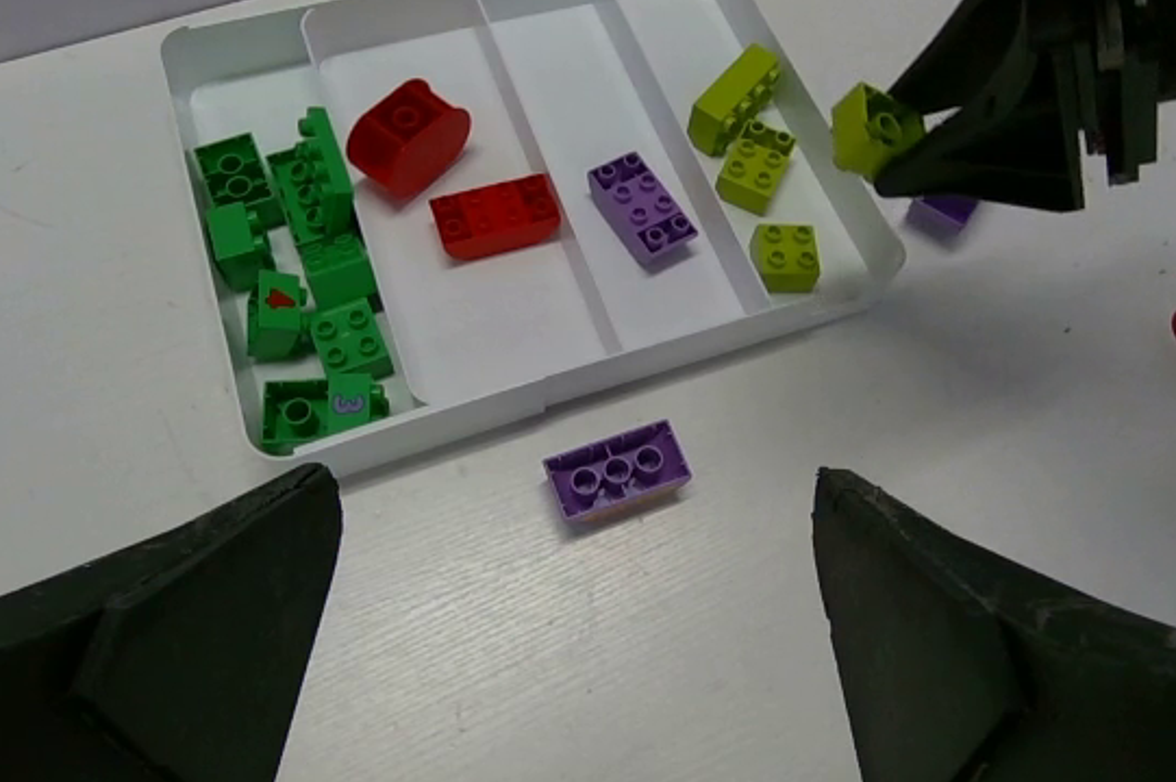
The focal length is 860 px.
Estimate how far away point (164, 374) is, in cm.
42.6
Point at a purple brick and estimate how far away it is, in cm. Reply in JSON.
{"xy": [642, 209], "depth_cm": 45.7}
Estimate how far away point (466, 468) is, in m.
0.42
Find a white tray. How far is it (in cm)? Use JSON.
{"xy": [579, 61], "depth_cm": 52.6}
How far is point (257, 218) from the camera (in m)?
0.43
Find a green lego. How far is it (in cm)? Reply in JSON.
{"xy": [742, 90], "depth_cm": 48.7}
